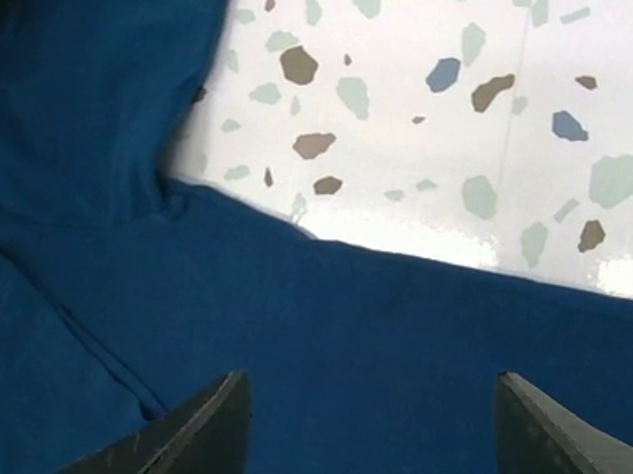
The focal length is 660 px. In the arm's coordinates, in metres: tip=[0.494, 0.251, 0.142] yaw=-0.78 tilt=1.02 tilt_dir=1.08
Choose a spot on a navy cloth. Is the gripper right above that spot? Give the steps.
Navy cloth: pixel (62, 292)
Spot straight below the gripper: (500, 378)
Error right in the picture: about -0.237 m
Error up in the picture: about 0.044 m
Picture right, in the arm's axes = (cos(yaw), sin(yaw)) = (cos(-0.78), sin(-0.78)) = (0.711, -0.703)
Picture up, in the arm's axes = (-sin(yaw), cos(yaw)) = (0.703, 0.711)
Move = error right * picture right + error up * picture up = -0.237 * (0.711, -0.703) + 0.044 * (0.703, 0.711) = (-0.138, 0.198) m
Target = tip + move = (0.494, 0.251) + (-0.138, 0.198) = (0.356, 0.449) m
Length of the move = sqrt((-0.138)^2 + 0.198^2) = 0.241 m
Lined up (within 0.02 m)? 0.241 >= 0.02, so no
